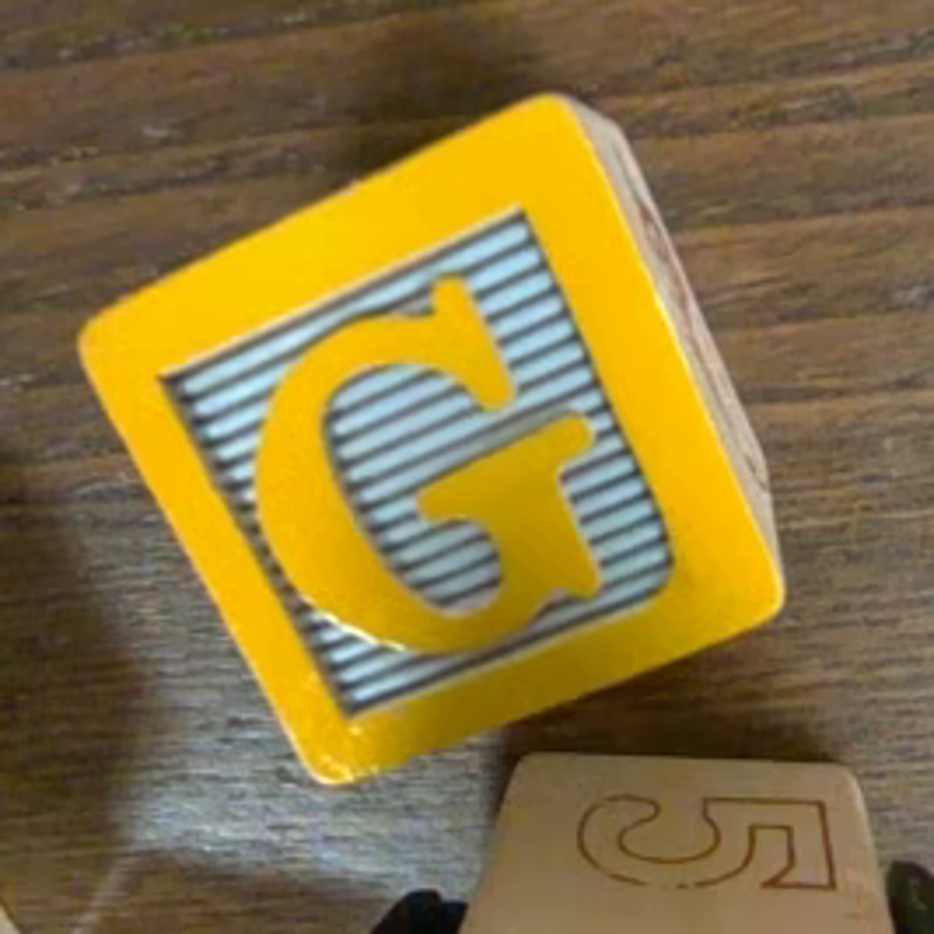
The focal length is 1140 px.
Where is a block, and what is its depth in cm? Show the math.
Location: (418, 393)
Edge pixels: (329, 202), (574, 693)
Apparent size = √((574 - 329)² + (693 - 202)²) = 549 px
True size ≈ 2.9 cm
Distance = focal length × true size / apparent size = 1140 × 2.9 / 549 = 6.0 cm
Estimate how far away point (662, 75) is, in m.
0.084
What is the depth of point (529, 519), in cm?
6.2
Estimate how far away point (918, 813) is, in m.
0.101
